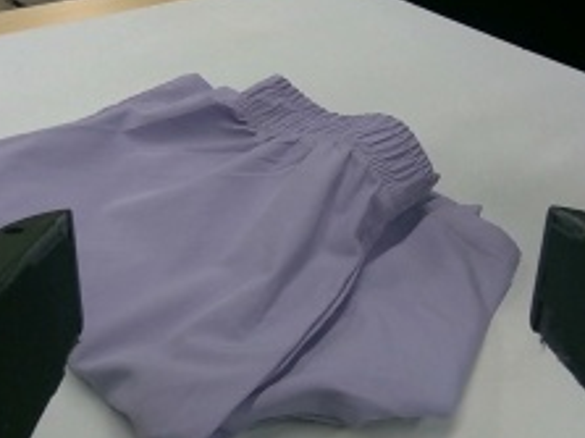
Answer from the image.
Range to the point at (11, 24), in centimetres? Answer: Around 48.3 centimetres.
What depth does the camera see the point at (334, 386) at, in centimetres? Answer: The depth is 20.2 centimetres.
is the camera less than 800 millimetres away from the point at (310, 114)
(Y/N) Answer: Y
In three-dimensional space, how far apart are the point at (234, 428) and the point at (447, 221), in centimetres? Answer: 16.2 centimetres or so.
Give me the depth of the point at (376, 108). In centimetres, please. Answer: The depth is 41.3 centimetres.
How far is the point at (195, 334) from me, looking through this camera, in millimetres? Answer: Depth: 215 millimetres.
